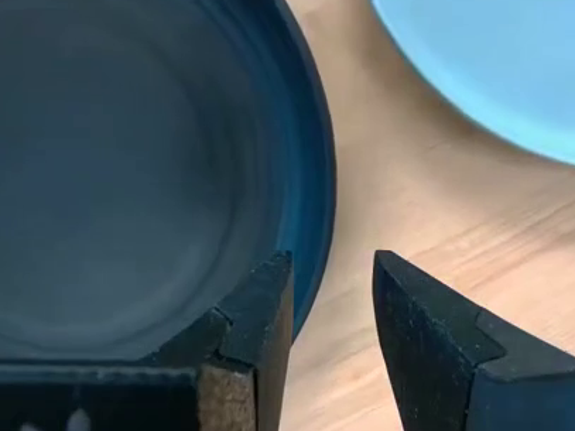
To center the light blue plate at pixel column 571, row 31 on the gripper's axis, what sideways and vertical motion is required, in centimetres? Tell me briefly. Go 7.7 cm to the right and 5.4 cm up.
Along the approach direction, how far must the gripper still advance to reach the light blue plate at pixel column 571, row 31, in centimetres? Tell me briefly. Approx. 5.7 cm.
